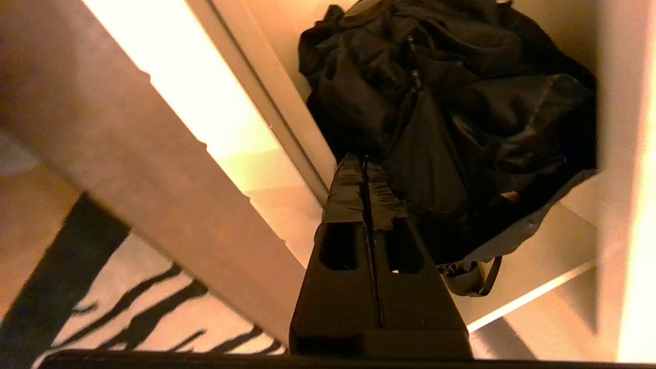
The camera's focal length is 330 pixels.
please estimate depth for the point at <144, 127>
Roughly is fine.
0.49 m.
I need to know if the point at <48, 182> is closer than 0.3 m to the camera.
No.
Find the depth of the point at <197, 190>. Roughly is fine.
0.56 m.
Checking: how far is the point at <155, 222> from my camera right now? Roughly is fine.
0.57 m.
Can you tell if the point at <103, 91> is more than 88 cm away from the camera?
No.
